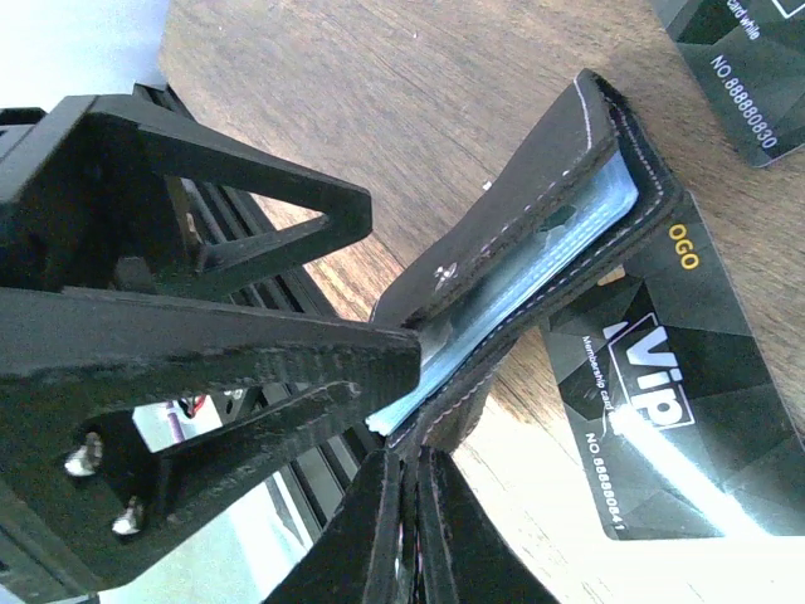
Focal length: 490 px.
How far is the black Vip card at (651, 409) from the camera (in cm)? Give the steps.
Physical size: about 5.4 cm
Edge pixels: (577, 442), (763, 360)
Size in the image = sqrt((763 - 577)^2 + (442 - 360)^2) = 203 px
Depth = focal length * physical size / size in the image = 490 * 5.4 / 203 = 13.0 cm
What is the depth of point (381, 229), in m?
0.215
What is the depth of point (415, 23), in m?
0.201
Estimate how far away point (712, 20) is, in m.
0.122
